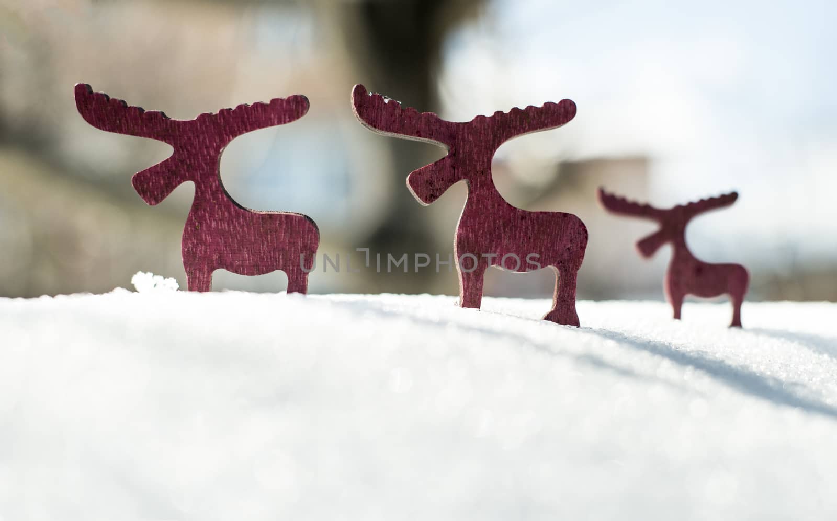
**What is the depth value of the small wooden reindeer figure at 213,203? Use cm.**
about 16.5 cm

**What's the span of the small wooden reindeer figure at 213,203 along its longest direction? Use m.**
about 0.064 m

